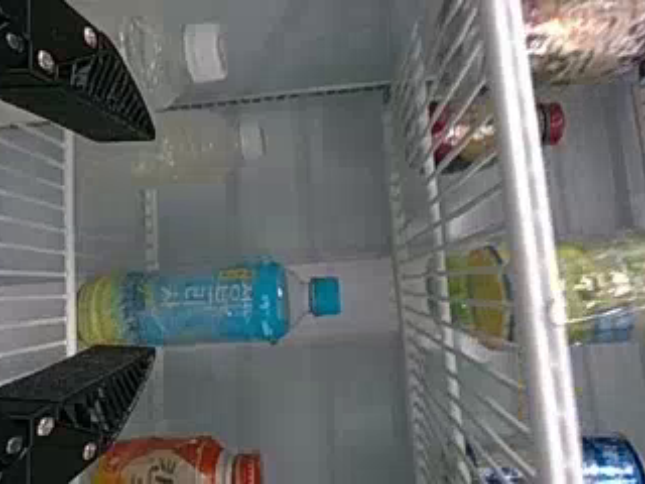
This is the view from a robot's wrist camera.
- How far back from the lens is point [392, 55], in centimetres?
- Point [392, 55] appears at a camera distance of 42.7 centimetres.
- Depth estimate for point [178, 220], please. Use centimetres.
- The camera sees point [178, 220] at a depth of 51.5 centimetres.
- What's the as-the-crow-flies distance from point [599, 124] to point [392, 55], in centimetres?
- The real-world distance between point [599, 124] and point [392, 55] is approximately 27.2 centimetres.
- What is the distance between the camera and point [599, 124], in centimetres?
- Point [599, 124] lies at roughly 51.5 centimetres from the camera.
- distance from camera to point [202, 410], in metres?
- The estimated depth of point [202, 410] from the camera is 0.496 metres.
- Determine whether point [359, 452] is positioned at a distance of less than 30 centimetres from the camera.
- No
